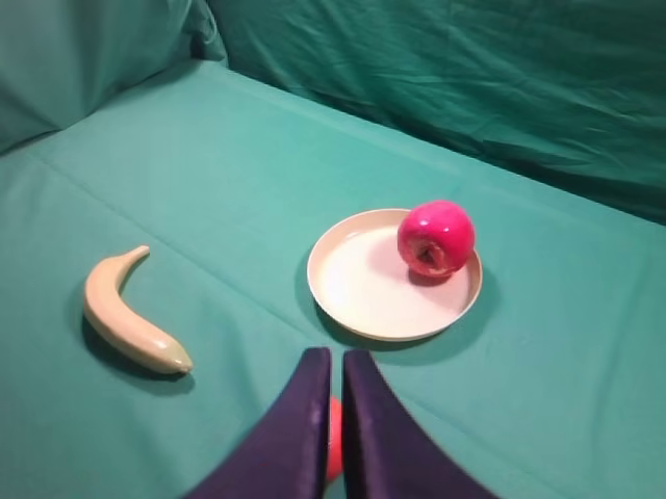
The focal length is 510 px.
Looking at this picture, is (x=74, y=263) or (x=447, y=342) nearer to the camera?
(x=447, y=342)

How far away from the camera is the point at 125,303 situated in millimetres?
578

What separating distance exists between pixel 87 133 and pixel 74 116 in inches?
1.80

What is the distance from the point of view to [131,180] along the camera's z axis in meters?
0.738

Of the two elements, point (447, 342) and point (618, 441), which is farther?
point (447, 342)

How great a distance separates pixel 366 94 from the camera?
821 millimetres

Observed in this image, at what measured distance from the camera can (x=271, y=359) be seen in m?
0.514

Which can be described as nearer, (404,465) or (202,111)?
(404,465)

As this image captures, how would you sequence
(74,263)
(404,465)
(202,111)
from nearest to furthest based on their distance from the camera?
(404,465), (74,263), (202,111)

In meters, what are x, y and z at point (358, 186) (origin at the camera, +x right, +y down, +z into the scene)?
(0.036, -0.078, 0.696)

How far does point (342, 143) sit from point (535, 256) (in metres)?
0.325

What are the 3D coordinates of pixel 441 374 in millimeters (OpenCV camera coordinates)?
(102, 121, 485)

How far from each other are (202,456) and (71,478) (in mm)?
111

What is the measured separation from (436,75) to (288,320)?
40.5 centimetres

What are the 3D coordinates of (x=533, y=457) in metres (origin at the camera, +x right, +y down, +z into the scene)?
(0.164, 0.174, 0.430)

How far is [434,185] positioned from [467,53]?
0.173 metres

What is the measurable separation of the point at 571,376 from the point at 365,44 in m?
0.532

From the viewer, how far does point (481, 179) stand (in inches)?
26.94

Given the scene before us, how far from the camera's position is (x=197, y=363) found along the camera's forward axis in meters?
0.518

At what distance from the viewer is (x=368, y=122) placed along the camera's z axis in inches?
31.79

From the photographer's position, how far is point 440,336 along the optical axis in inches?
20.26

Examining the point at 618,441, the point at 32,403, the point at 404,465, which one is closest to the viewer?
the point at 404,465

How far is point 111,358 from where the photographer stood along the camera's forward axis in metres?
0.529
